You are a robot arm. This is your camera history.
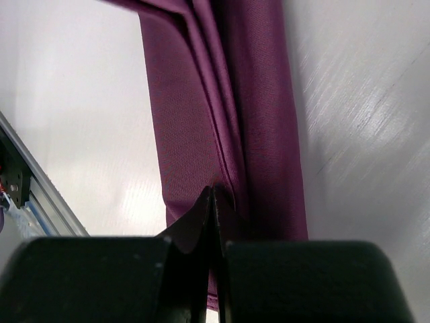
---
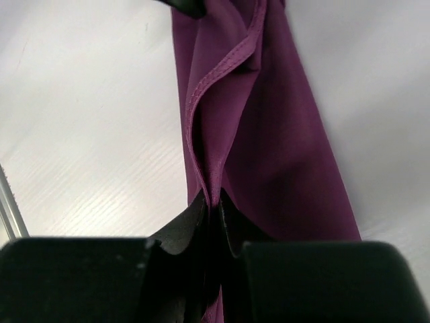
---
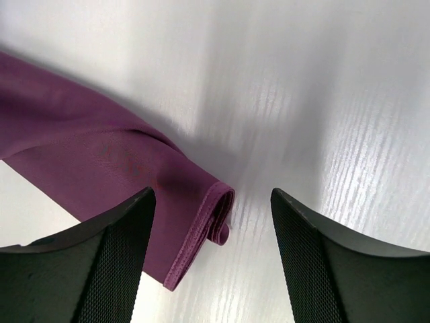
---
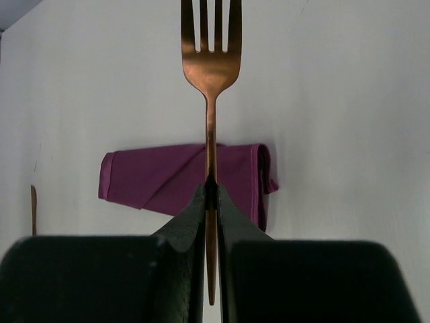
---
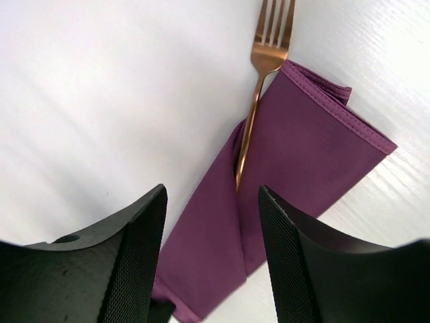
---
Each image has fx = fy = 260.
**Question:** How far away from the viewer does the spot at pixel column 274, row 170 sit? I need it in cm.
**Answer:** about 21.3 centimeters

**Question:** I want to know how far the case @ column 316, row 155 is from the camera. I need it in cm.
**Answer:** about 19.7 centimeters

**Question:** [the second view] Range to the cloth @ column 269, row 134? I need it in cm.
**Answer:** about 16.0 centimeters

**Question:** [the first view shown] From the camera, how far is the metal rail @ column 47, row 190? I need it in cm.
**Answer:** about 31.1 centimeters

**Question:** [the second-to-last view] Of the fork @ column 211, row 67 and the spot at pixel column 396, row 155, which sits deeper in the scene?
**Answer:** the spot at pixel column 396, row 155

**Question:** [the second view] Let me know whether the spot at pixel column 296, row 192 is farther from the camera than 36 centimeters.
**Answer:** no

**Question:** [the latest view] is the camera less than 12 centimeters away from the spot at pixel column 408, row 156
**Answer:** no

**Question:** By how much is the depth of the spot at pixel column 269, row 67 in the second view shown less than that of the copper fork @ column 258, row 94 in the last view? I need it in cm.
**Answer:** 4.9 centimeters

